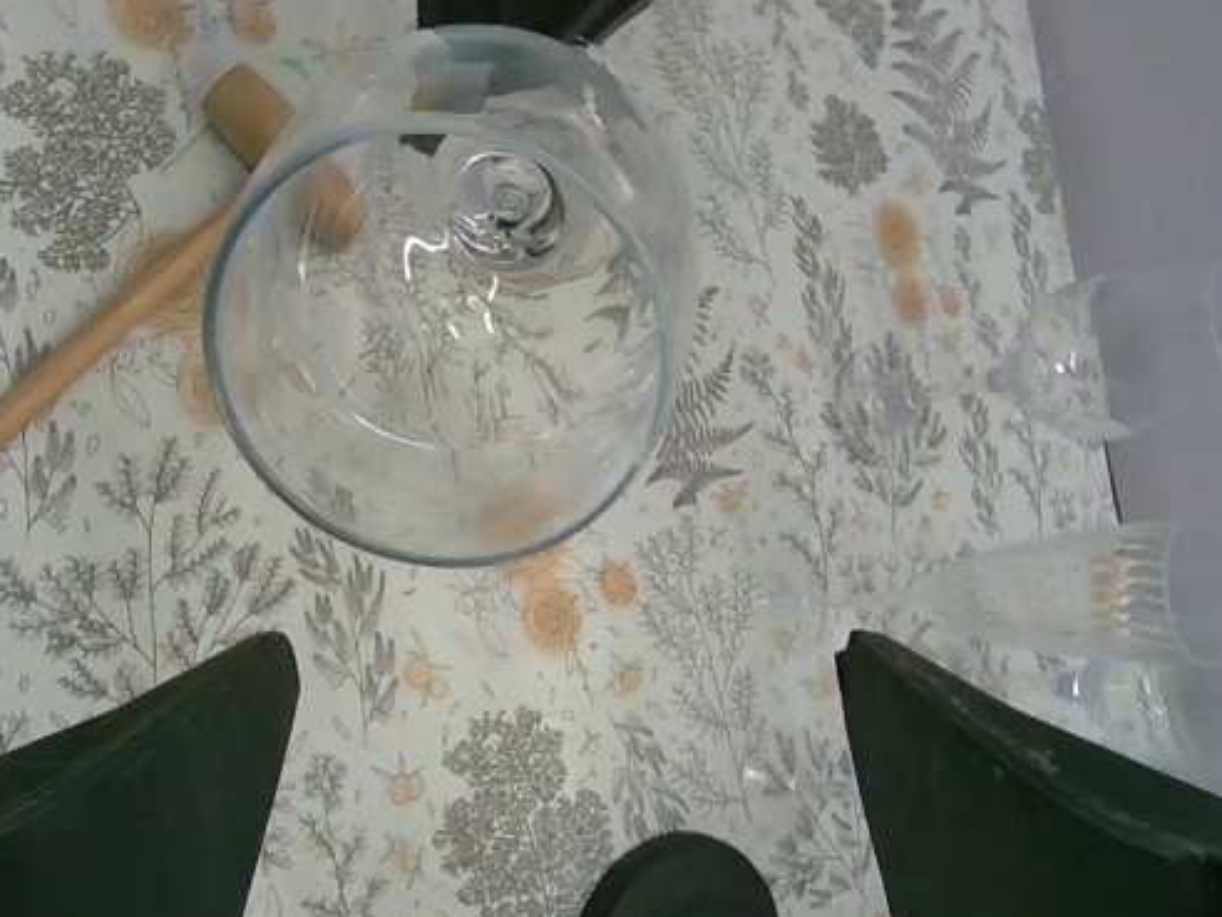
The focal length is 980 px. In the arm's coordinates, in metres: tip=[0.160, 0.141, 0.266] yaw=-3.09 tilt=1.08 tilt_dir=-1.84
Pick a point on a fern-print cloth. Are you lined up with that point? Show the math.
Fern-print cloth: pixel (3, 70)
Where the gripper would land if it went straight down: (223, 640)
Error right in the picture ≈ -0.086 m
Error up in the picture ≈ 0.201 m
Picture right, in the arm's axes = (cos(yaw), sin(yaw)) = (cos(-3.09), sin(-3.09)) = (-0.999, -0.052)
Picture up, in the arm's axes = (-sin(yaw), cos(yaw)) = (0.052, -0.999)
Move = error right × picture right + error up × picture up = -0.086 × (-0.999, -0.052) + 0.201 × (0.052, -0.999) = (0.096, -0.196) m
Goal = tip + move = (0.160, 0.141) + (0.096, -0.196) = (0.256, -0.055) m
Length of the move = √(0.096² + (-0.196)²) = 0.218 m
Lined up (within 0.02 m)? 0.218 ≥ 0.02, so no
